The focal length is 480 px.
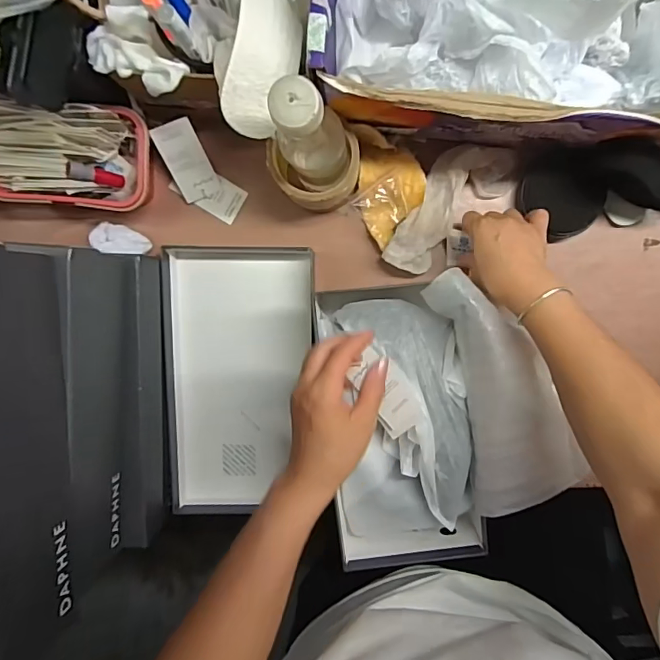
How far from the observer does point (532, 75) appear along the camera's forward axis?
0.399m

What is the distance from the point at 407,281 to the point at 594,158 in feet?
0.775

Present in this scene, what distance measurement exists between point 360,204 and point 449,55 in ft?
0.550

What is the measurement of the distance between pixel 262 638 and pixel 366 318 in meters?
0.293

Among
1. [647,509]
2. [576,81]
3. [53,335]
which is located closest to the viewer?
[647,509]

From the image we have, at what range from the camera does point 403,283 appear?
1.796 feet

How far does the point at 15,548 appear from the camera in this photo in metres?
0.338

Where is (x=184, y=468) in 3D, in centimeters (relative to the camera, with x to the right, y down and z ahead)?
(-17.3, 16.8, 59.3)

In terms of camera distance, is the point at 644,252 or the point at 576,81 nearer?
the point at 576,81

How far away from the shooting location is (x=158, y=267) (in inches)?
20.74

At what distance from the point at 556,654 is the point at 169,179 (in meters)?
0.570

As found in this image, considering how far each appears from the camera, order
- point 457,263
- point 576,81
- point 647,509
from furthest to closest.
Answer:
point 457,263 > point 576,81 > point 647,509

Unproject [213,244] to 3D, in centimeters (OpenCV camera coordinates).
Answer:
(-13.1, -9.8, 57.3)

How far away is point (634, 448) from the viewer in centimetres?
32.4

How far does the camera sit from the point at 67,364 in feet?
1.311

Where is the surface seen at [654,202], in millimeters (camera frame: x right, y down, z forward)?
(355, -139, 488)

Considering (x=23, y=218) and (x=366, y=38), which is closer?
(x=366, y=38)

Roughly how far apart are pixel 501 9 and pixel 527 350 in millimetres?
301

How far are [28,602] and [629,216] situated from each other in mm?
671

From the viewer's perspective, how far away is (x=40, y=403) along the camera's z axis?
0.369 m

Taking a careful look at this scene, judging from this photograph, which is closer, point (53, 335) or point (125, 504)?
point (53, 335)

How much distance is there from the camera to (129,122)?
51.1 cm

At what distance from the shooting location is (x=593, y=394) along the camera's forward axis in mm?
356
